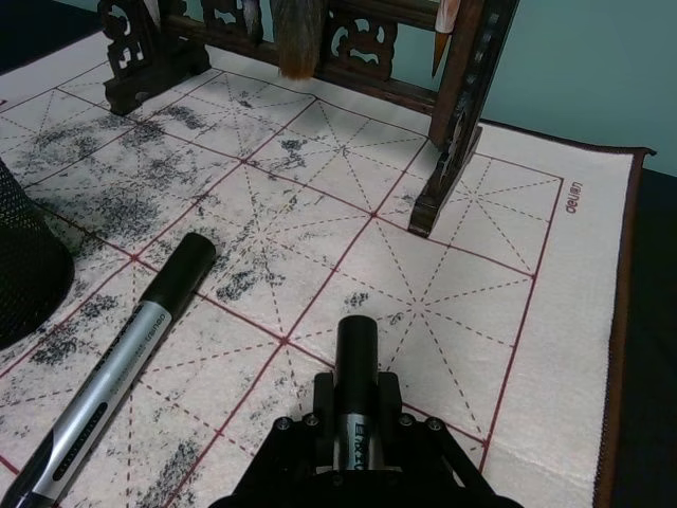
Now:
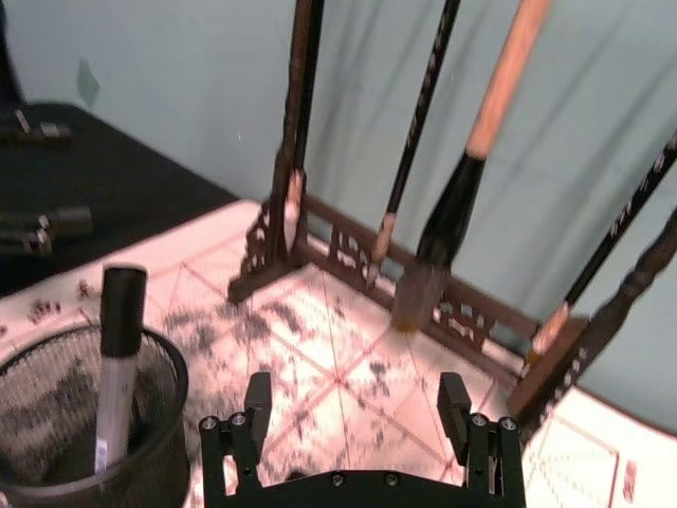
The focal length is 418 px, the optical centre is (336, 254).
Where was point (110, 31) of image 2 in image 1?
out of view
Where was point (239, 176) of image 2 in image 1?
out of view
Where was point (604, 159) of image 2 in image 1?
out of view
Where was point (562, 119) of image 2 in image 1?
out of view
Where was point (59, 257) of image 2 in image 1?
out of view
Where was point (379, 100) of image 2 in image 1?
out of view
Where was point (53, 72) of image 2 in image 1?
out of view
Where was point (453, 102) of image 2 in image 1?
out of view
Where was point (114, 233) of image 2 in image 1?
out of view
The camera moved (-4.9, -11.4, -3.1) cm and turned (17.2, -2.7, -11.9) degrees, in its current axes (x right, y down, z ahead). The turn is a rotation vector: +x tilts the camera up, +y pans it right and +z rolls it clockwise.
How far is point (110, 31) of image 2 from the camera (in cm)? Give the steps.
Match in image 1: out of view, so can't triangulate
Depth by eye ≈ 62.3 cm
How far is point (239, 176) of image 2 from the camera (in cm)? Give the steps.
Match in image 1: out of view, so can't triangulate
Depth by eye ≈ 64.0 cm
